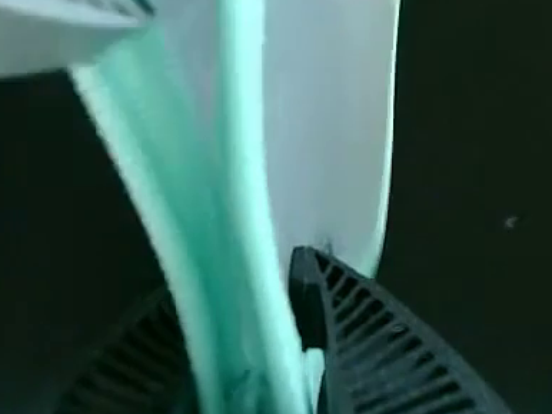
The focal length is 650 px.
| foreground pick, the spot at x=255, y=366 vs the spot at x=115, y=270 | the spot at x=255, y=366 |
| viewer distance to the spot at x=496, y=23 | 32 cm |
| depth of the spot at x=55, y=357 | 30 cm |
